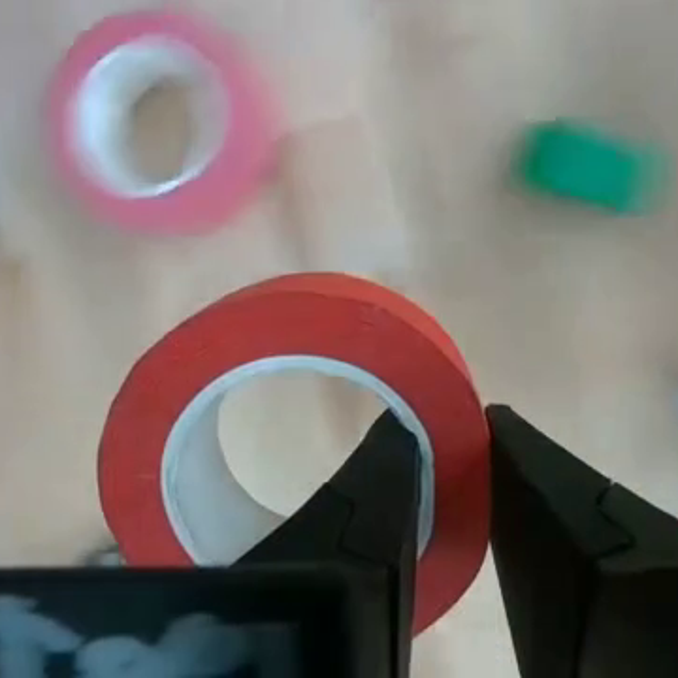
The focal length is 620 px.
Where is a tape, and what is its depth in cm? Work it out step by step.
Location: (147, 48)
Edge pixels: (51, 121), (272, 121)
Apparent span = 272 - 51 = 221 px
Real span ≈ 7.5 cm
Depth = focal length × real span / apparent span = 620 × 7.5 / 221 = 21.0 cm
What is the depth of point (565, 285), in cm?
19.6
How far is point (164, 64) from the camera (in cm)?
19.8
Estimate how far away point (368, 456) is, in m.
0.086
